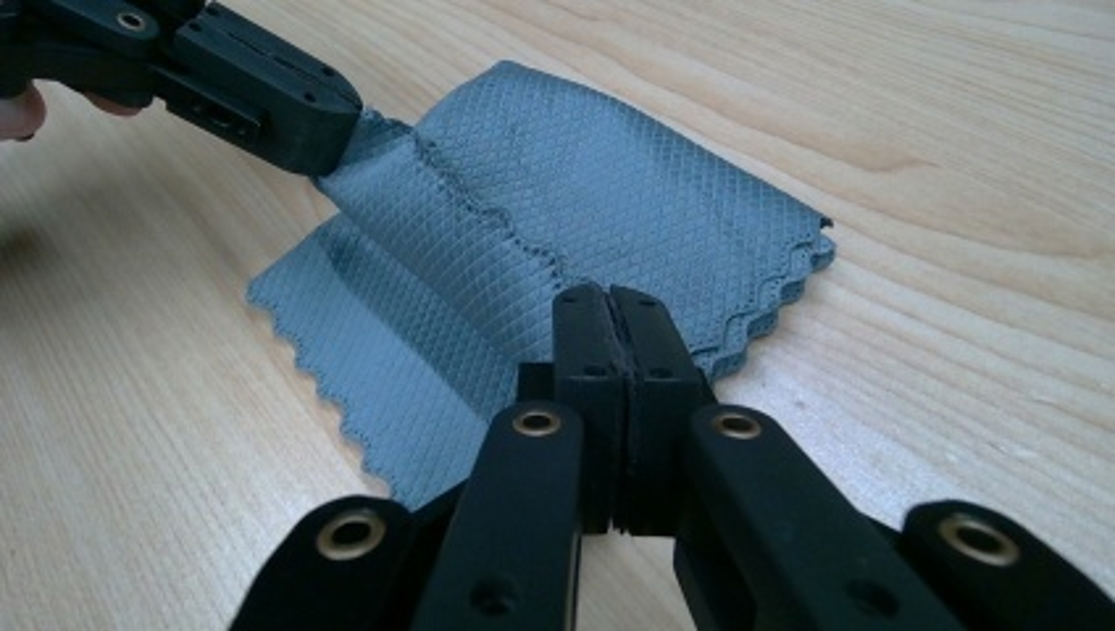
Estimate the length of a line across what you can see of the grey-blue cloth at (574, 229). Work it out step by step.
Physical span ≈ 12.8 cm
Edges: (297, 350), (729, 163)
Span in pixels = √((729 − 297)² + (350 − 163)²) = 471 px
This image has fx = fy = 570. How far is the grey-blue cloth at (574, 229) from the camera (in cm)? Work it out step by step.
Distance = focal length × physical span / span in pixels = 570 × 12.8 / 471 = 15.5 cm
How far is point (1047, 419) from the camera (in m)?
0.13
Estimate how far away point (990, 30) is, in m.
0.20
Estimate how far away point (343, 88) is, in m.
0.14
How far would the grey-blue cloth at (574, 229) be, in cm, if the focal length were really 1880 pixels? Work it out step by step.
Distance = focal length × physical span / span in pixels = 1880 × 12.8 / 471 = 51.1 cm
